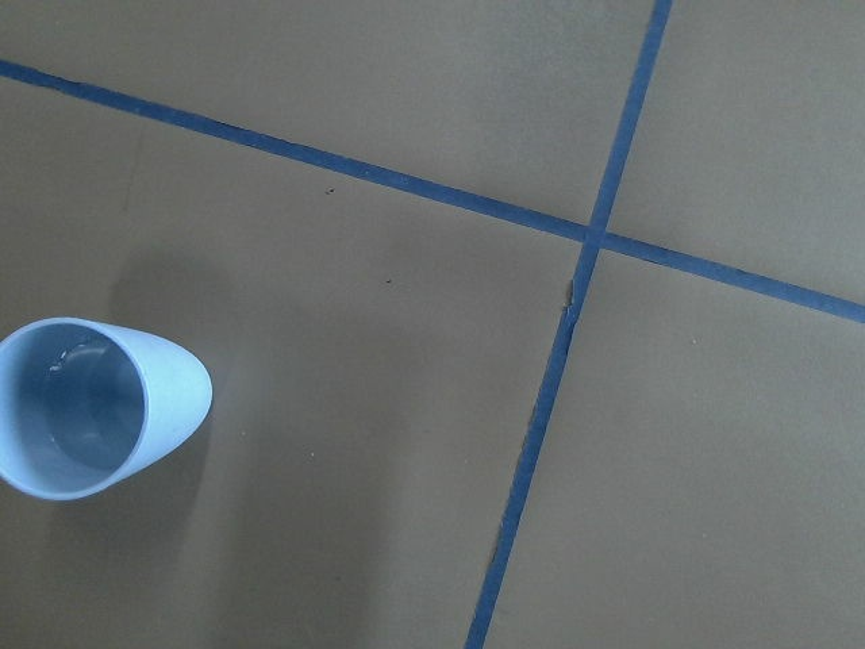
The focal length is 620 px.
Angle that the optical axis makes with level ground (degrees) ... 87
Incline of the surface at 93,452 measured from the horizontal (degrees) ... 87
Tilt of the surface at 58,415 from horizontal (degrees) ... 85
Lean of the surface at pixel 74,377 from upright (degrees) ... 5
